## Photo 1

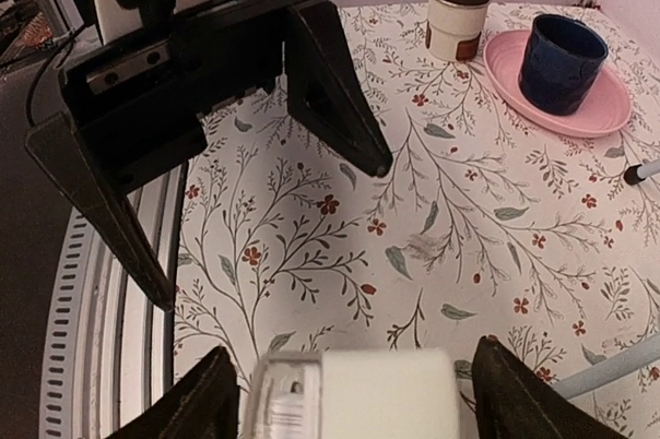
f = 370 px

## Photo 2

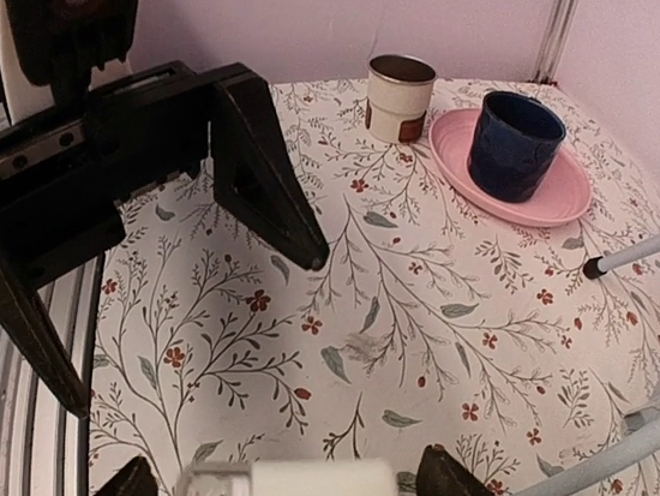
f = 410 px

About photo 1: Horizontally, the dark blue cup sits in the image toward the right.
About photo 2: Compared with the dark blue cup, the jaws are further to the left in the image.
